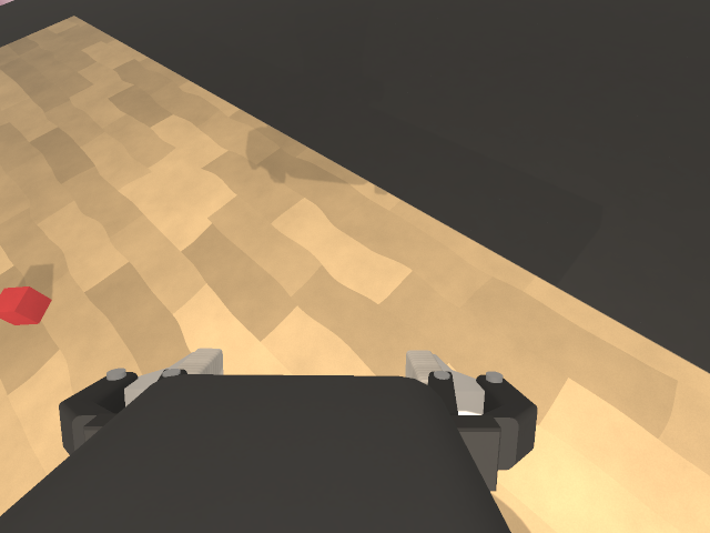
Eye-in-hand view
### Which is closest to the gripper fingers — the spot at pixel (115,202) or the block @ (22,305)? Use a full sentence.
For the spot at pixel (115,202) versus the block @ (22,305), the item nearer the tool tip is the block @ (22,305).

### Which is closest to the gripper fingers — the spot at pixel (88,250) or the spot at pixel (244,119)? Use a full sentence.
For the spot at pixel (88,250) versus the spot at pixel (244,119), the item nearer the tool tip is the spot at pixel (88,250).

